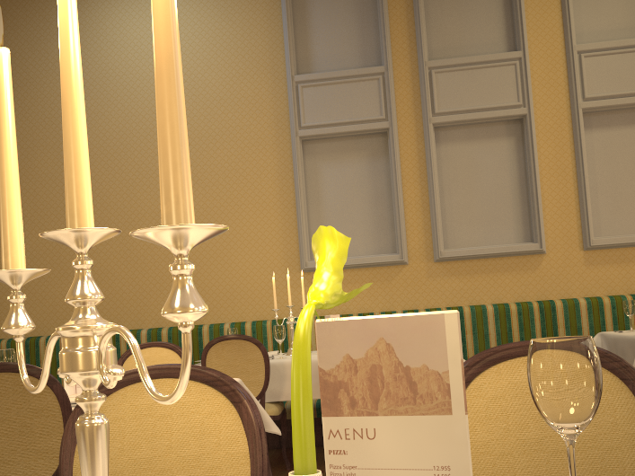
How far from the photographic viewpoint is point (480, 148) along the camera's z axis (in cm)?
724

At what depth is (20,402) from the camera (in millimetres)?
2587

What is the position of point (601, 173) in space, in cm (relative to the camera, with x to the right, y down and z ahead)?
(247, -55, 715)

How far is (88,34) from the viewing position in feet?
24.7

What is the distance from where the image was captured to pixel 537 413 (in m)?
1.56

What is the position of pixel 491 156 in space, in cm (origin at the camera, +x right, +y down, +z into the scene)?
(154, -72, 723)

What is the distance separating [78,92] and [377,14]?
703 cm

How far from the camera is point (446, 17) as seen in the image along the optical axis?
7.37 m

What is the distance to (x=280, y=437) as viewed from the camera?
6.24 metres

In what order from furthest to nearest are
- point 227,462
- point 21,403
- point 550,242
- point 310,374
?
point 550,242, point 21,403, point 227,462, point 310,374

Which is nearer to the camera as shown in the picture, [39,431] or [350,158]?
[39,431]

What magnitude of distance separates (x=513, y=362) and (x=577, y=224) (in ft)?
18.9

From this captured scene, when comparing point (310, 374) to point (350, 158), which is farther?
point (350, 158)

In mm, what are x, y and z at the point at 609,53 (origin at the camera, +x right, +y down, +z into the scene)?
(2499, -1578, 7105)

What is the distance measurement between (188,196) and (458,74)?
691cm

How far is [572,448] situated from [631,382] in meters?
0.65

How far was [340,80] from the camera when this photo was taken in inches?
285

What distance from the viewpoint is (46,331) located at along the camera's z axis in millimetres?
7283

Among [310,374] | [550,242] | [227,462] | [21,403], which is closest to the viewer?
[310,374]

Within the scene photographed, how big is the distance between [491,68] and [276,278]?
265cm

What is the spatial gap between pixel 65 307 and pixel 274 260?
2.02 metres

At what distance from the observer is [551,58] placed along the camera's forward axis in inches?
283

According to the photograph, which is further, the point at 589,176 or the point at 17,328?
the point at 589,176
